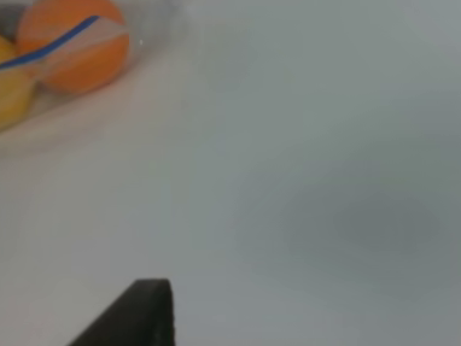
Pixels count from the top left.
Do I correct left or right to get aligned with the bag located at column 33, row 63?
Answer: left
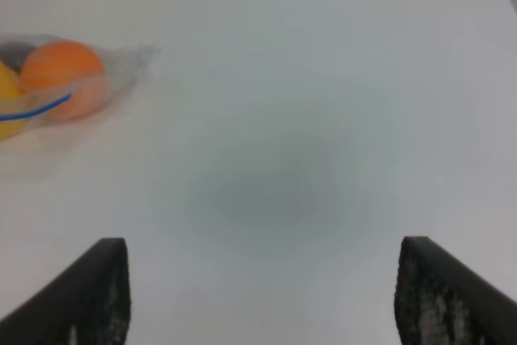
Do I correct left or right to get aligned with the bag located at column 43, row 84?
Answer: left
